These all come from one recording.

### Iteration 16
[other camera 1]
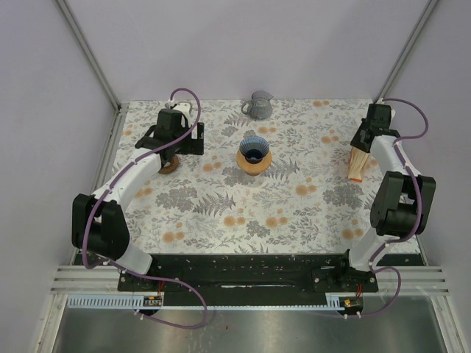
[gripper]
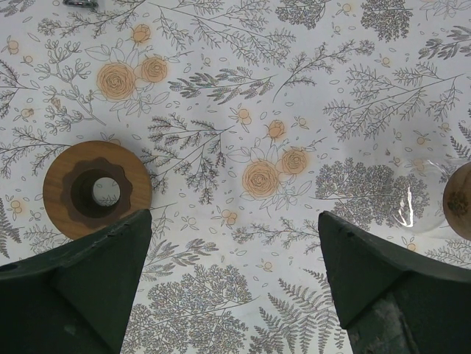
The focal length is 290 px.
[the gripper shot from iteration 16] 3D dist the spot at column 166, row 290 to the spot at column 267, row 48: 27.8 cm

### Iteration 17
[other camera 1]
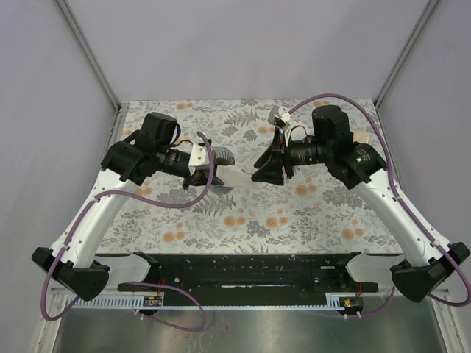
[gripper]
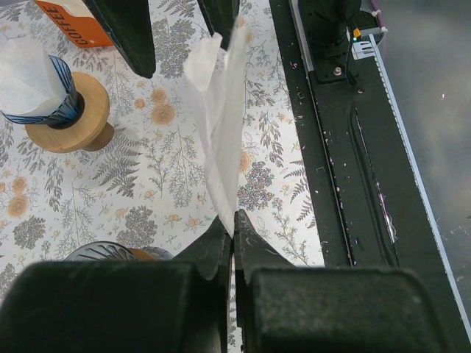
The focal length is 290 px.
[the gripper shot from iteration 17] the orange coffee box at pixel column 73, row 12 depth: 50.8 cm
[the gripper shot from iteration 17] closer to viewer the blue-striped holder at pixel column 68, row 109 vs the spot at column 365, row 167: The blue-striped holder at pixel column 68, row 109
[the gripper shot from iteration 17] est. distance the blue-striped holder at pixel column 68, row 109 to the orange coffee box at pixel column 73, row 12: 27.7 cm
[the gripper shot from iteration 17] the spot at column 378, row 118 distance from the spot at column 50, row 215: 59.5 cm
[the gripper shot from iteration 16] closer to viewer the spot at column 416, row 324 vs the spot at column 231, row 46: The spot at column 416, row 324
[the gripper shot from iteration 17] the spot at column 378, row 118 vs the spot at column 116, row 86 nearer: The spot at column 378, row 118
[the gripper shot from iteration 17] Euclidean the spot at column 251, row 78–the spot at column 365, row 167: 25.6 cm
